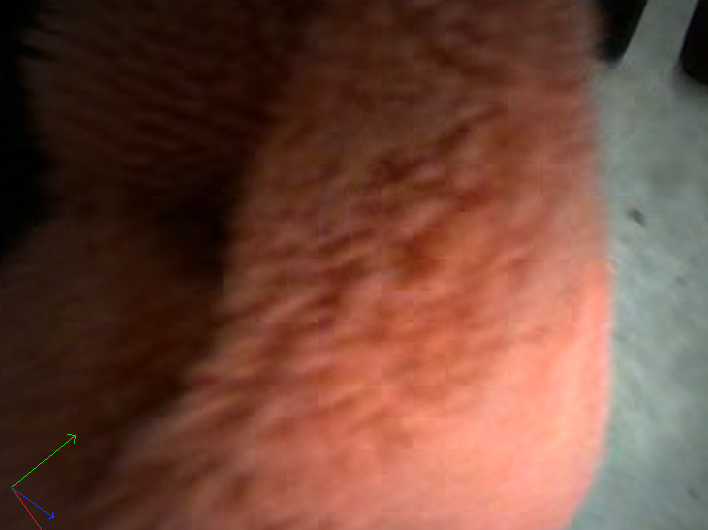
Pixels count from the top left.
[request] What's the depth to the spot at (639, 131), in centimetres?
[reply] 51.5 centimeters.
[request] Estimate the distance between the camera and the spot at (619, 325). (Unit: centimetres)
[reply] 51.8 centimeters.
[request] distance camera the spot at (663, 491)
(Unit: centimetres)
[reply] 52.3 centimeters.
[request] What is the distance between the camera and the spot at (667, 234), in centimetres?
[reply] 51.7 centimeters.
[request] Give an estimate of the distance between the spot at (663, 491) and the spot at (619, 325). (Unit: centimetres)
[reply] 11.9 centimeters.
